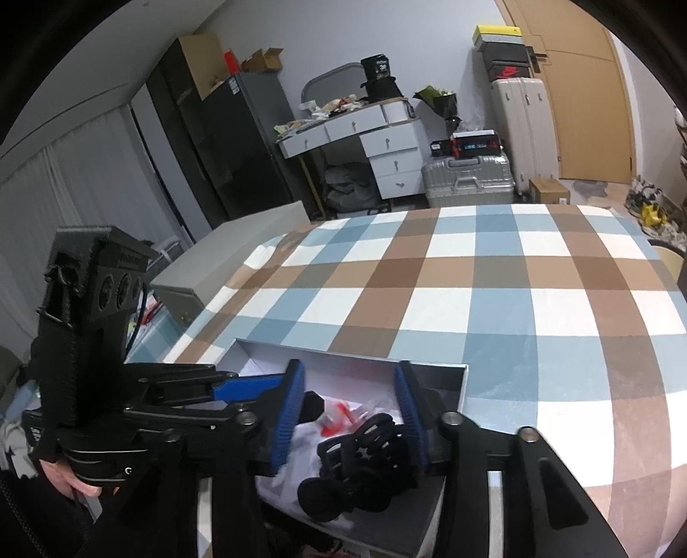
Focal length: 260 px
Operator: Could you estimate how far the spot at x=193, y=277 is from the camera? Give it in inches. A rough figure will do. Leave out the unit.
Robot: 18
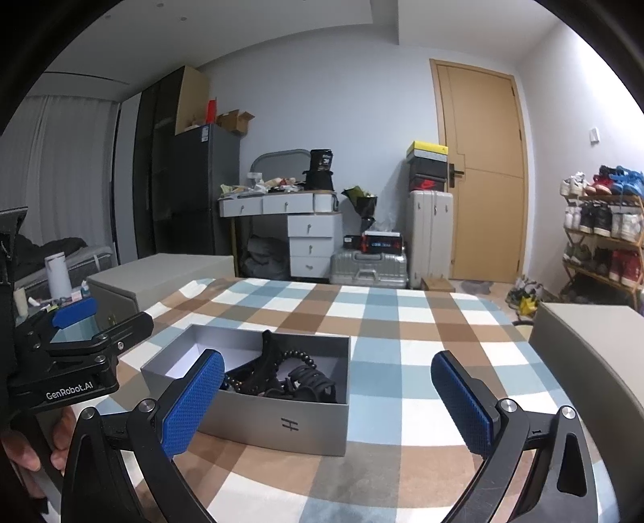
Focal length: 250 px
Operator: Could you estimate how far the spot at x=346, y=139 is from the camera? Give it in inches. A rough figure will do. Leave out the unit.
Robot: 74
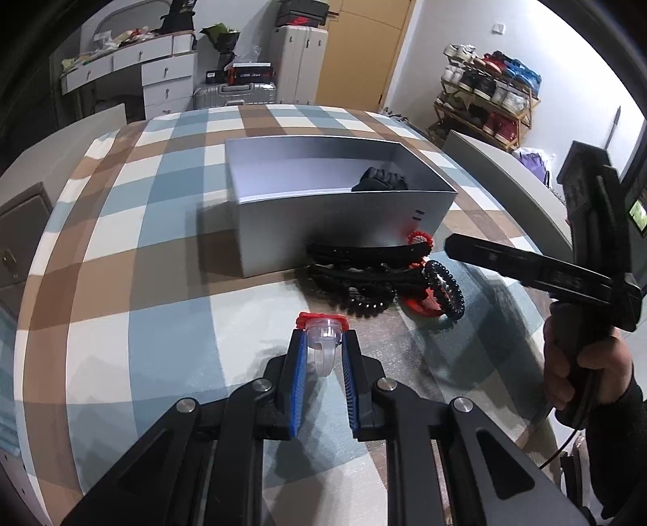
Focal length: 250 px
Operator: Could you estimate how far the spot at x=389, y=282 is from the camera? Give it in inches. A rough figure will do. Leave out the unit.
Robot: 7
